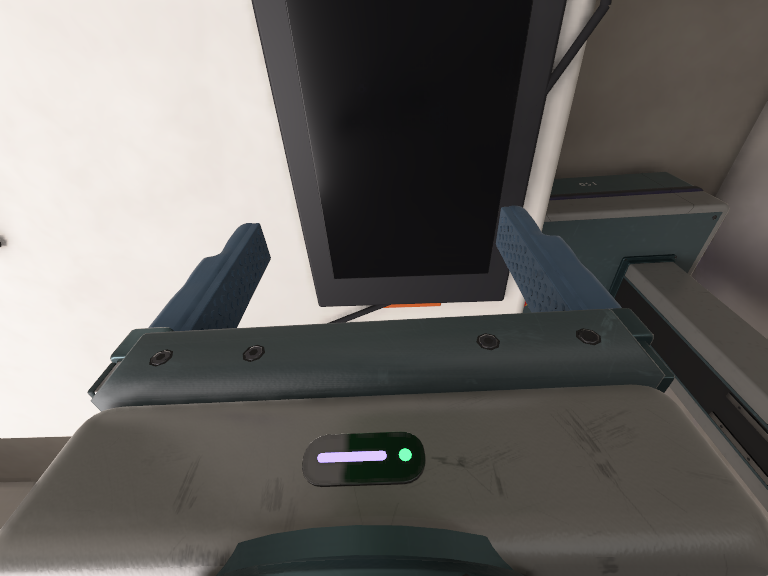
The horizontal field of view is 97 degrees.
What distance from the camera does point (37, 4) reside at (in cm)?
19.9

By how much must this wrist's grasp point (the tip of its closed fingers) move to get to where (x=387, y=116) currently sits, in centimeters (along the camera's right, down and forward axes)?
(0.4, -8.9, 6.5)

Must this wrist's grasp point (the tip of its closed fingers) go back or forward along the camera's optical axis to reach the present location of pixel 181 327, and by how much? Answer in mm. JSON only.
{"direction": "back", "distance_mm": 60}

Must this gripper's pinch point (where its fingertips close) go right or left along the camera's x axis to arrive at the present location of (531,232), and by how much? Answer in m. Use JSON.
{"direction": "right", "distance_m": 0.059}

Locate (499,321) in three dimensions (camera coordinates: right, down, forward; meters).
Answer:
(0.026, 0.008, 0.076)

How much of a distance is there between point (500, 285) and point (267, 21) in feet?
0.853

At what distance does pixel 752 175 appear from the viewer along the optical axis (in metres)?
0.927

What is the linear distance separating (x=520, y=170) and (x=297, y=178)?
6.51 inches

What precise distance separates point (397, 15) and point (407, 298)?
211 millimetres

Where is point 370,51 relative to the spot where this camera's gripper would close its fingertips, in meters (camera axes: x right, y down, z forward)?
(-0.006, -0.117, 0.043)

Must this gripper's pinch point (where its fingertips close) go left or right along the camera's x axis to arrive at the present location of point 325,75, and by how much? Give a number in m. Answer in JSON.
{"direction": "left", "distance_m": 0.035}

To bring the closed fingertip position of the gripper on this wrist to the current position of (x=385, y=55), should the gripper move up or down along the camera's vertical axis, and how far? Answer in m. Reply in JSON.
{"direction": "up", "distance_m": 0.116}

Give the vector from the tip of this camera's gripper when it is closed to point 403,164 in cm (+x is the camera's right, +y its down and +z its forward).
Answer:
(1.6, -6.4, 8.4)

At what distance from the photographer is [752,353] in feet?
2.031

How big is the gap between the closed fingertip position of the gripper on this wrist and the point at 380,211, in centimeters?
11.2

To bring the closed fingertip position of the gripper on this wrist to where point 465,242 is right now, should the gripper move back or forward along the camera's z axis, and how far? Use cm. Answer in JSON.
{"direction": "forward", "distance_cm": 12.2}

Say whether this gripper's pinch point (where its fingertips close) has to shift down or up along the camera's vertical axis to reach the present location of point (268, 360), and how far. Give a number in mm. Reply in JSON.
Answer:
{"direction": "down", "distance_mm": 41}

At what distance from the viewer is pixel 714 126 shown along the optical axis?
3.021 feet

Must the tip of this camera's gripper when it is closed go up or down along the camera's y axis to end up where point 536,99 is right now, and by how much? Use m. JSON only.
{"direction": "up", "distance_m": 0.097}

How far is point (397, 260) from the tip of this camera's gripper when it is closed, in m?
0.135
